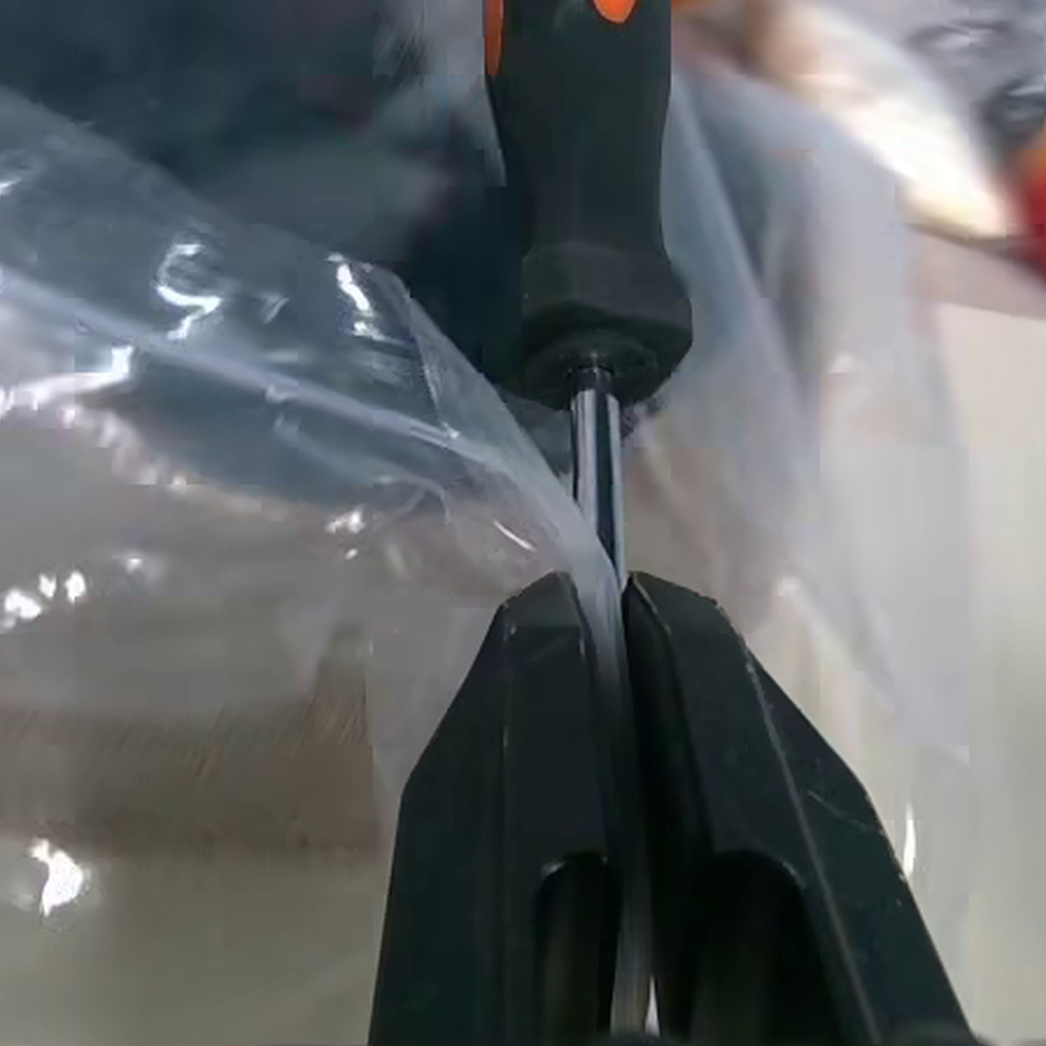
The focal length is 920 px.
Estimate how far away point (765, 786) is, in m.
0.066
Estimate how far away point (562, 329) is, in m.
0.108
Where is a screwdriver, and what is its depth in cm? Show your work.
Position in the image: (597, 336)
Edges: (520, 291), (683, 291)
Span in pixels = 683 − 520 = 163 px
Physical span ≈ 2.1 cm
Distance from the camera = focal length × physical span / span in pixels = 920 × 2.1 / 163 = 11.9 cm
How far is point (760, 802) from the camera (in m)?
0.064
